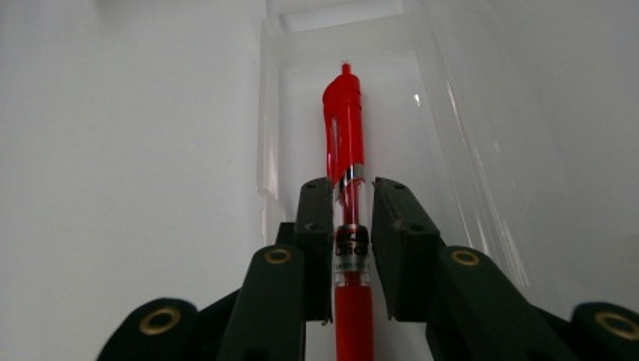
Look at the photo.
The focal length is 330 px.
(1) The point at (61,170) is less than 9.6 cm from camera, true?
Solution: No
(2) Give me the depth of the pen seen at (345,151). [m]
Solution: 0.10
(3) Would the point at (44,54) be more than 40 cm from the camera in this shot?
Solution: No
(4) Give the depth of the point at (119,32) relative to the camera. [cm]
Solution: 19
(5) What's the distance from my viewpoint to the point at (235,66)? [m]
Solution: 0.17
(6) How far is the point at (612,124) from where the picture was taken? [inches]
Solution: 5
